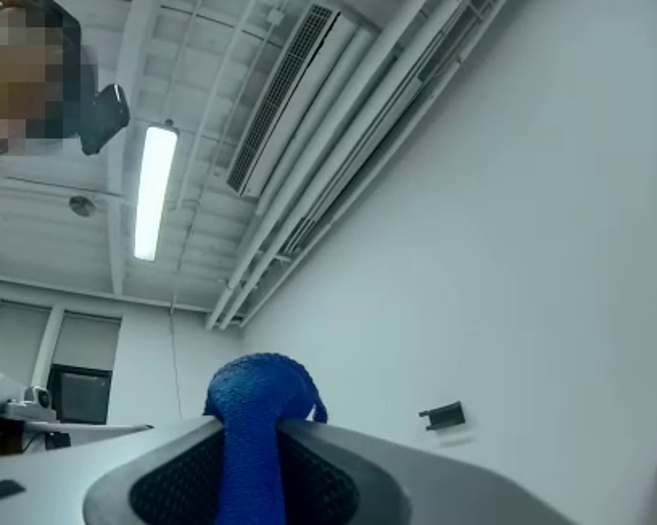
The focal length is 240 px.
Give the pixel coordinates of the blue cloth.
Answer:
[235, 512]

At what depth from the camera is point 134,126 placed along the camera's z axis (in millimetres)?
1209

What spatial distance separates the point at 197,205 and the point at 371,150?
1413mm

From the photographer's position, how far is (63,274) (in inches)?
66.43

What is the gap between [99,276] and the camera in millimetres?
1924

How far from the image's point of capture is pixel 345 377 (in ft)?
4.99

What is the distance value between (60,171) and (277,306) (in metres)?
2.33

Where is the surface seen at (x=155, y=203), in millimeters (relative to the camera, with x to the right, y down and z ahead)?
(-1146, -449, 1380)

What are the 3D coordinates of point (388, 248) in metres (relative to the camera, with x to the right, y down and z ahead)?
(0.369, -0.086, 1.539)

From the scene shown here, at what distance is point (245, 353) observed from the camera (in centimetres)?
280.7

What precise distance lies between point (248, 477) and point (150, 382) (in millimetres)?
2798

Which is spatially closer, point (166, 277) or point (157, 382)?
point (157, 382)

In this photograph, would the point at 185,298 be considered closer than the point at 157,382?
No

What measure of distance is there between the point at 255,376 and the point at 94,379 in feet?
10.08

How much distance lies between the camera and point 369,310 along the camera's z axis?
153.6 centimetres

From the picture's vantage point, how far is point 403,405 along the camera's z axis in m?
1.17

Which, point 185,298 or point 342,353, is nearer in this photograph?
point 342,353

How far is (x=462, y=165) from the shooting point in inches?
49.45
